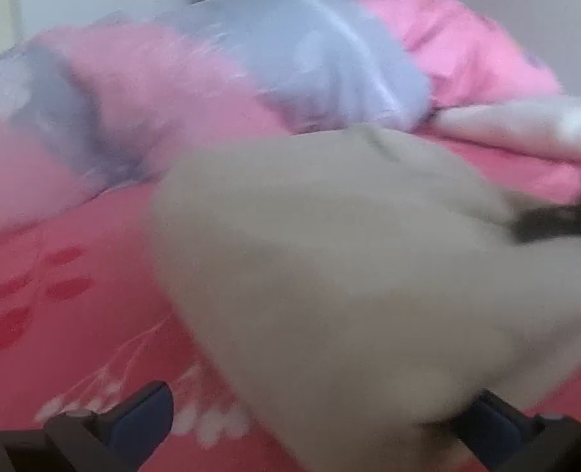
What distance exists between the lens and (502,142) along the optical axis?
621 millimetres

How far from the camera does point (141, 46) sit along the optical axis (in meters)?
0.591

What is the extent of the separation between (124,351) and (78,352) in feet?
0.112

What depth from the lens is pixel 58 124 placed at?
57.6 centimetres

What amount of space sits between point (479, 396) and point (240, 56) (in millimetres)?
578

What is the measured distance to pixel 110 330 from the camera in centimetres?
29.3

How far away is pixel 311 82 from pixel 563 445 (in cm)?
63.3

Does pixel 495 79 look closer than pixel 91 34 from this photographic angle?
No

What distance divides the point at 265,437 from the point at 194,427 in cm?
3.3

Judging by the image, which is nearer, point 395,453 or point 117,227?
point 395,453

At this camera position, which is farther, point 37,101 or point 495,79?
point 495,79

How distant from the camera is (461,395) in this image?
0.125m

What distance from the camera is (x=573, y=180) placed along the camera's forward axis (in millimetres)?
458

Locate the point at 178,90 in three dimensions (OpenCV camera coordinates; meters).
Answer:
(-0.147, -0.192, 0.597)

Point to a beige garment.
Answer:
(359, 261)

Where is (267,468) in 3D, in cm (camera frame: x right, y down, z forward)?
(-1.0, 8.9, 16.9)

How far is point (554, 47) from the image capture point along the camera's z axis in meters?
1.366

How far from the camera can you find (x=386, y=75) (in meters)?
0.692
